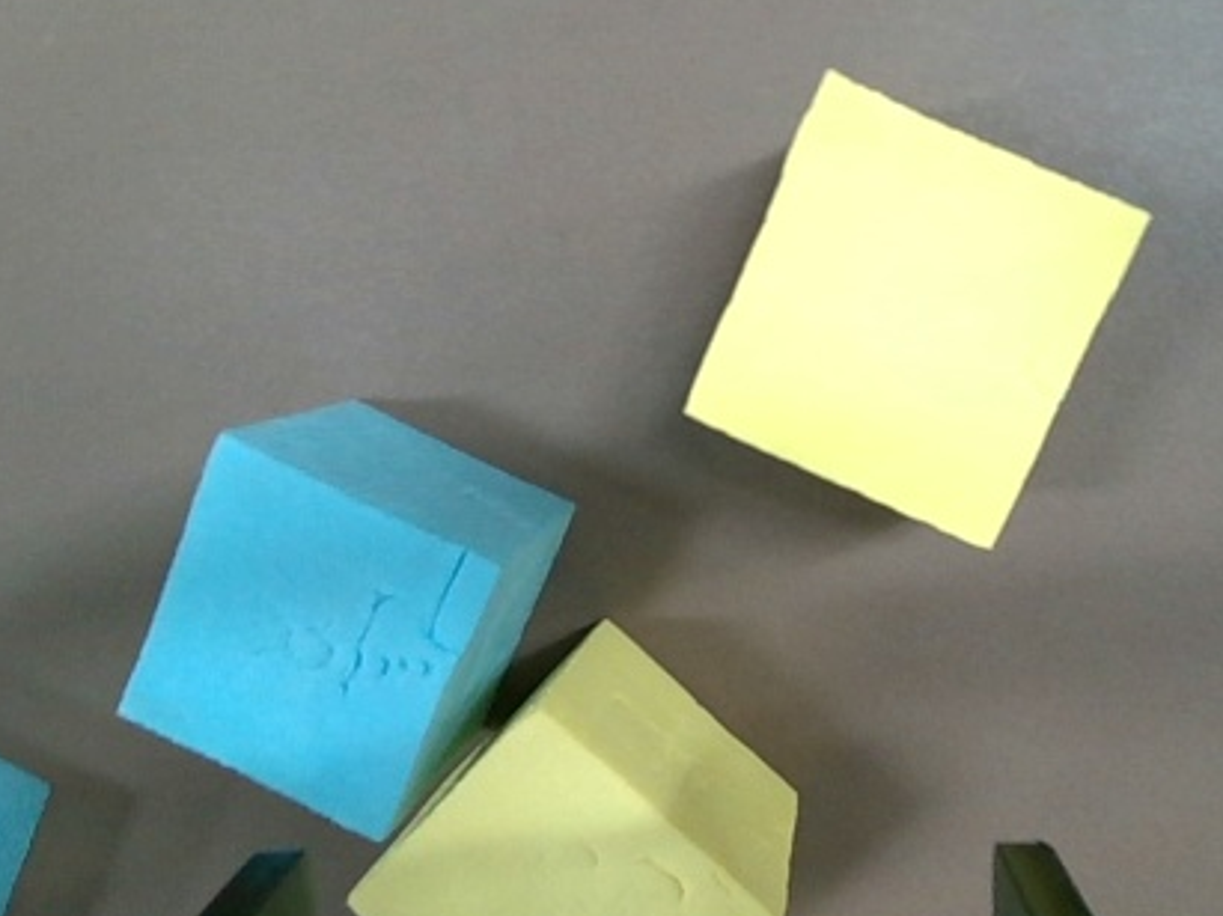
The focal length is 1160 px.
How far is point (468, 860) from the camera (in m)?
0.219
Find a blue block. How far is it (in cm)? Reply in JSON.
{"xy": [343, 623], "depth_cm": 21.6}
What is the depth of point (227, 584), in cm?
21.7
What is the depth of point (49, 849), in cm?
29.6
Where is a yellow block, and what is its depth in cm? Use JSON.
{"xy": [584, 872], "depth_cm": 21.7}
